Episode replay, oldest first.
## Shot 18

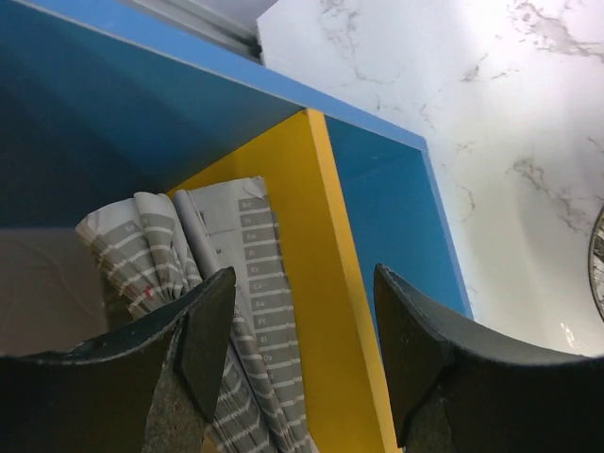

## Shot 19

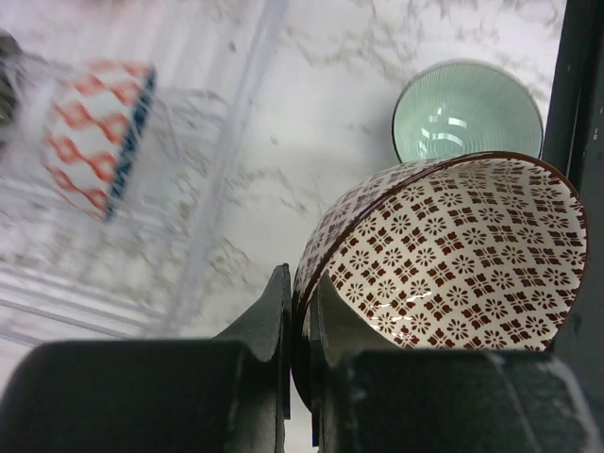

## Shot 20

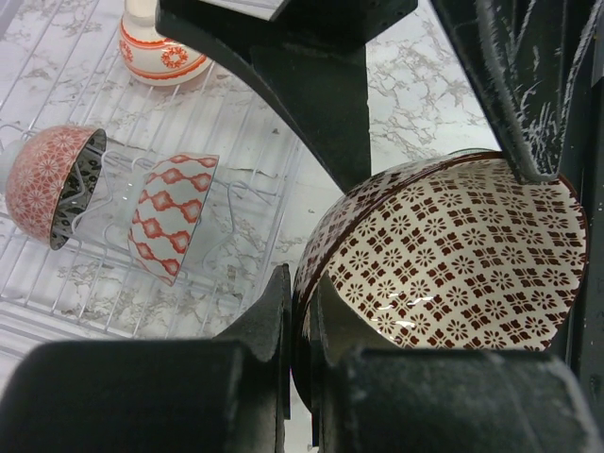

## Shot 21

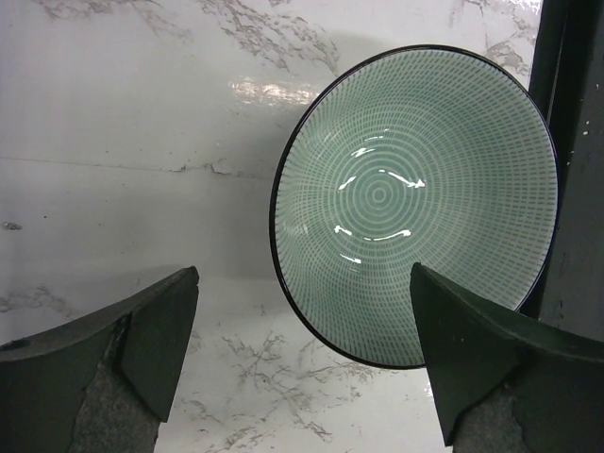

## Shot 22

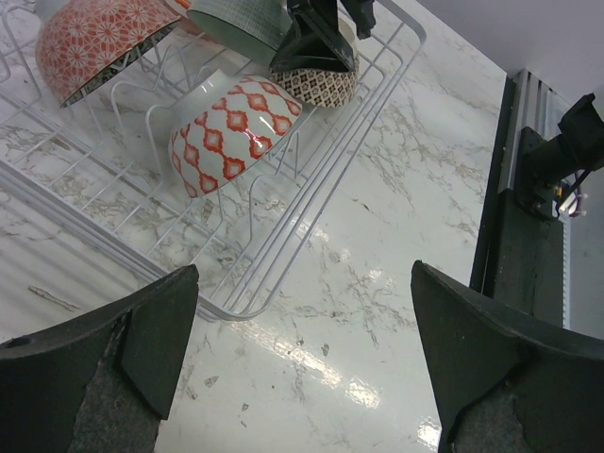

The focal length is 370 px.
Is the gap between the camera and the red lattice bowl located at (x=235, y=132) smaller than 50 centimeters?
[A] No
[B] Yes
B
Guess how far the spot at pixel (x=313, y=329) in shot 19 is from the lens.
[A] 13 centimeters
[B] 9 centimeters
B
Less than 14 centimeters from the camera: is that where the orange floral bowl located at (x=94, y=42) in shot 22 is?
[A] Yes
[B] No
B
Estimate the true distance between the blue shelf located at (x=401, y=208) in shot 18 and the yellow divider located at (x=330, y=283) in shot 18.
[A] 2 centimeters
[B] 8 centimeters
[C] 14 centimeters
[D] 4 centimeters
C
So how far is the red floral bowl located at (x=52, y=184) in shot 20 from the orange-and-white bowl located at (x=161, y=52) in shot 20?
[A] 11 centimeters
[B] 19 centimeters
B
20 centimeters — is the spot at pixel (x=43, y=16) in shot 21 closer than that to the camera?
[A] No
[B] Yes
B
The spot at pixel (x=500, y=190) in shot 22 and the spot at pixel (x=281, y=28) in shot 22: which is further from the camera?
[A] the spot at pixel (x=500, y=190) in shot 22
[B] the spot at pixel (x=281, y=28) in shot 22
A
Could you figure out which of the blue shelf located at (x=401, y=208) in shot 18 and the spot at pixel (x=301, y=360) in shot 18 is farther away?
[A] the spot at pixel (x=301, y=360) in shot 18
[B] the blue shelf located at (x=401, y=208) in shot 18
B
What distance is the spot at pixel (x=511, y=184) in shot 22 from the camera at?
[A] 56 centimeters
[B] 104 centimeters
A
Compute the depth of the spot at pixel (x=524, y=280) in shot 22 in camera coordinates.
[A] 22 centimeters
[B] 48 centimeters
B
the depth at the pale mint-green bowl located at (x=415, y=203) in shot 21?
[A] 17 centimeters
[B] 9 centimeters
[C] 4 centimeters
A
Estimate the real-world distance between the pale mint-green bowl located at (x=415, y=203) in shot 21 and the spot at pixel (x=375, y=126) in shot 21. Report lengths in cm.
4 centimeters
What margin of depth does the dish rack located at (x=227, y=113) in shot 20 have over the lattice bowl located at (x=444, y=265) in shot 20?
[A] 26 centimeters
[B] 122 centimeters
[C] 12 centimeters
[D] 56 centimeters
A
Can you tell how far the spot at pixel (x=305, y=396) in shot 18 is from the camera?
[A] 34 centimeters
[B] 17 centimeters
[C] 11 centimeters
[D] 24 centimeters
B
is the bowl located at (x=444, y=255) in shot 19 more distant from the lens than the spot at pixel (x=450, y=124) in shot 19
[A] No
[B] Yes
A
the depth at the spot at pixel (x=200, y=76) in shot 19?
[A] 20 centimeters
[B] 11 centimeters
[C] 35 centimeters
C
